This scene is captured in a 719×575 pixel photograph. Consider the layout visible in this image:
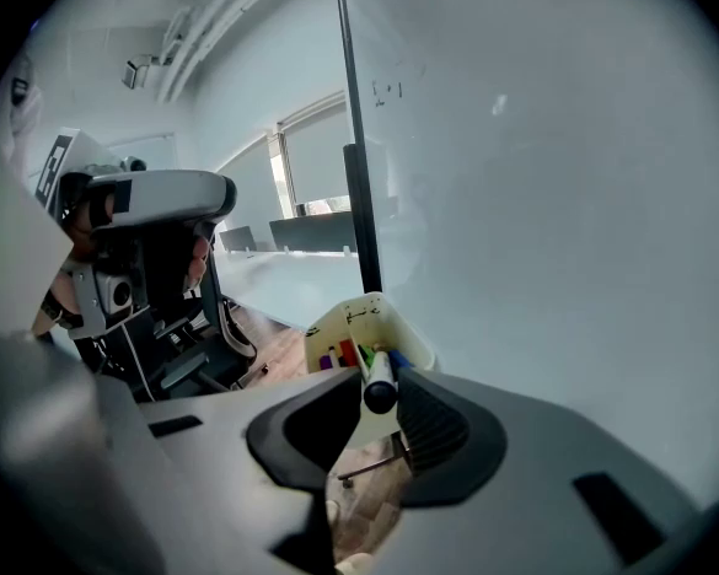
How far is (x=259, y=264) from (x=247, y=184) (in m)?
0.972

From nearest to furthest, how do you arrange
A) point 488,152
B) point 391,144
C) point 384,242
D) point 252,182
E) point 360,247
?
1. point 488,152
2. point 391,144
3. point 384,242
4. point 360,247
5. point 252,182

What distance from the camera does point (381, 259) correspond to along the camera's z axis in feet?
0.656

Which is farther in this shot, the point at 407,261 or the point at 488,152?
the point at 407,261

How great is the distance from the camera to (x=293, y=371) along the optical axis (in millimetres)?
1341

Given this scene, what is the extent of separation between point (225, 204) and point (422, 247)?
5.24 inches

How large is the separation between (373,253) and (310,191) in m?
1.387

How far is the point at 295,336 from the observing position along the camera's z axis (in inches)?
66.86

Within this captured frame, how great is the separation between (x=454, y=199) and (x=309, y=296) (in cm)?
73.1

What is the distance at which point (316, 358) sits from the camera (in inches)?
8.77

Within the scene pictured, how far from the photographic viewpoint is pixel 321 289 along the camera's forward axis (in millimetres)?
806

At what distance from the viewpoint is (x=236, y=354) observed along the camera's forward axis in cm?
84.9

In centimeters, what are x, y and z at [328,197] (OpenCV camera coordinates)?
(-23.5, -66.8, 128.8)

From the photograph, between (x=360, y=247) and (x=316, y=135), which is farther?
(x=316, y=135)

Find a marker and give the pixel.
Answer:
[380,385]

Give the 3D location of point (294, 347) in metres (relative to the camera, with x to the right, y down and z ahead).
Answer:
(-0.576, 0.526, 1.574)

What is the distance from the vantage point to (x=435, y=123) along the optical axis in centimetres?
7.3

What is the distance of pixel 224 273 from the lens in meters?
1.305

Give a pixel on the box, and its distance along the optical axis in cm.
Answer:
(344, 320), 22.7 cm
